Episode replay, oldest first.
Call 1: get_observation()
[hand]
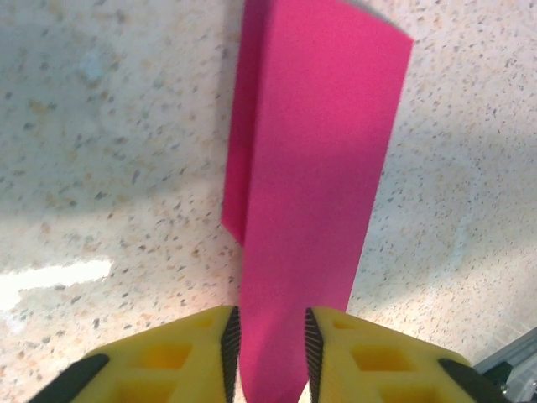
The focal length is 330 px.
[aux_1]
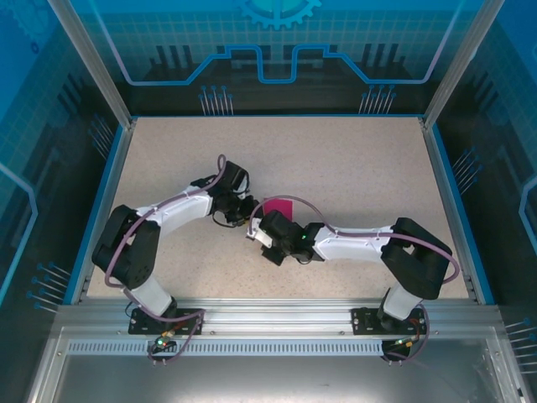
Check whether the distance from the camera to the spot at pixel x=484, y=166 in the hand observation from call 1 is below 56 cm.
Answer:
yes
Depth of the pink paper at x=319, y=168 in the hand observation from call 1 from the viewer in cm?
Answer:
15.1 cm
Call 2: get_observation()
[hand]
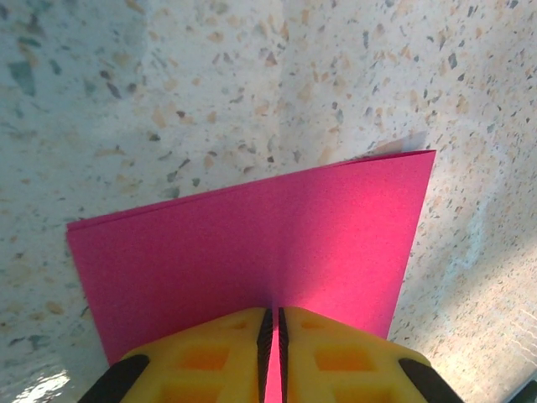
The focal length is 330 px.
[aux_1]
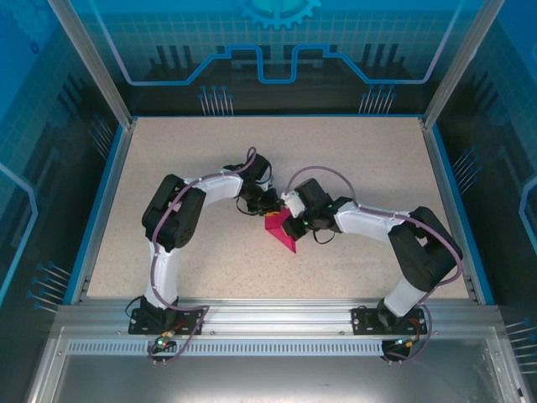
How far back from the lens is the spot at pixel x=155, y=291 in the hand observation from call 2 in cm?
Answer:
6.8 cm
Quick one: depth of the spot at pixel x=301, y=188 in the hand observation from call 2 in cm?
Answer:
7.8 cm
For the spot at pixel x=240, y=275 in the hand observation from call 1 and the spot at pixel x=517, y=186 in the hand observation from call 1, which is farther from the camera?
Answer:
the spot at pixel x=517, y=186 in the hand observation from call 1
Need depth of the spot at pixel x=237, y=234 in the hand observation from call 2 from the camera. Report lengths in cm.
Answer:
7.3 cm
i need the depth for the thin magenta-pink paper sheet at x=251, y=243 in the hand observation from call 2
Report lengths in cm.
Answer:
7.7 cm
